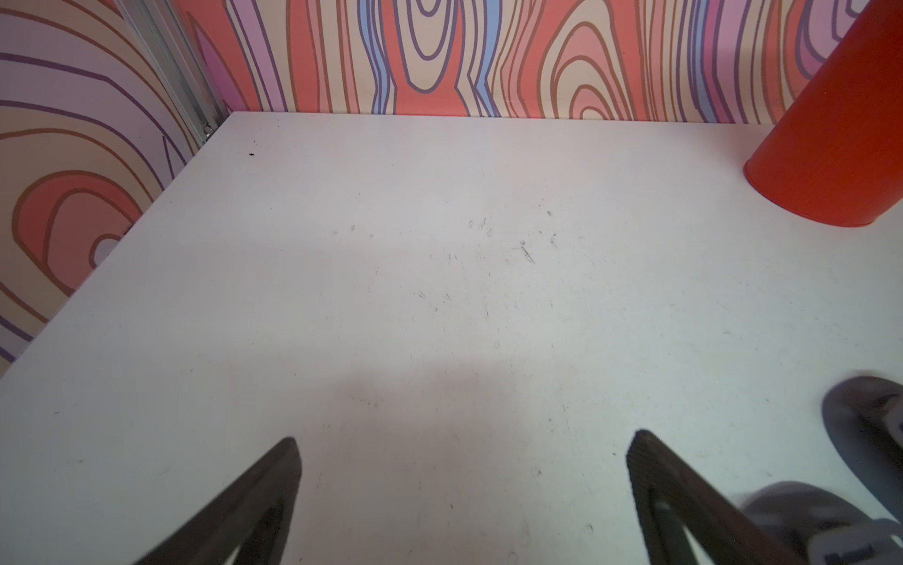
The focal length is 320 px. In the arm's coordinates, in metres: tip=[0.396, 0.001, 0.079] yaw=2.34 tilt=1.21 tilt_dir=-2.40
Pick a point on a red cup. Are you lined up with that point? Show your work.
Red cup: pixel (826, 165)
Where the gripper would land if it went straight down: (446, 502)
Offset right in the picture ≈ 0.308 m
Offset up in the picture ≈ 0.207 m
Picture right, in the arm's axes = (cos(yaw), sin(yaw)) = (cos(2.34), sin(2.34)) = (-0.696, 0.718)
Picture up, in the arm's axes = (-sin(yaw), cos(yaw)) = (-0.718, -0.696)
Move = offset right · picture right + offset up · picture up = 0.308 · (-0.696, 0.718) + 0.207 · (-0.718, -0.696) = (-0.363, 0.077) m
Target = tip + move = (0.396, 0.001) + (-0.363, 0.077) = (0.033, 0.078) m
Distance to move = √((-0.363)² + 0.077²) = 0.371 m
Lined up (within 0.02 m)? 0.371 ≥ 0.02, so no
